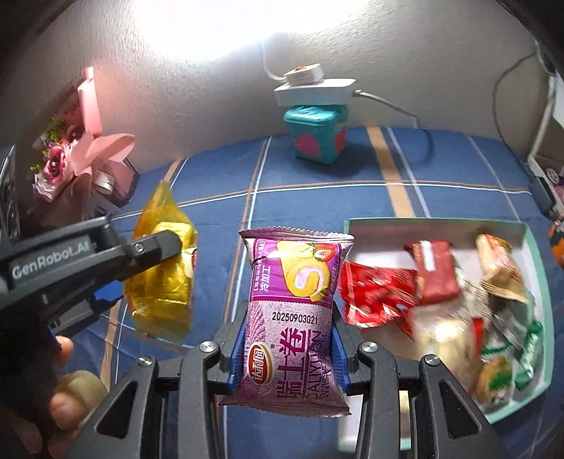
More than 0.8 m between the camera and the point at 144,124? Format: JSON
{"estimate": false}

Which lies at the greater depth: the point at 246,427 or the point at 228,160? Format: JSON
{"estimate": "point at 228,160"}

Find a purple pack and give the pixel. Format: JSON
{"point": [293, 318]}

